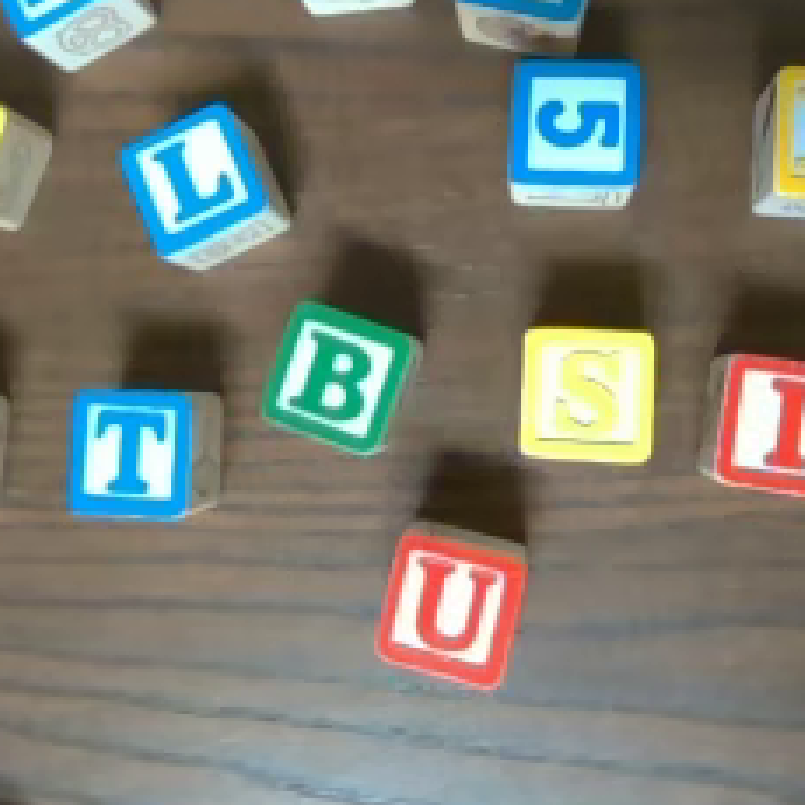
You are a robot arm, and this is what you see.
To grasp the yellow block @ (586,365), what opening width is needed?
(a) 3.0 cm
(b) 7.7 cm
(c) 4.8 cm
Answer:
(a) 3.0 cm
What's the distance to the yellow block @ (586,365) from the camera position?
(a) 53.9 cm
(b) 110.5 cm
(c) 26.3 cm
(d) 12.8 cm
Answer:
(c) 26.3 cm
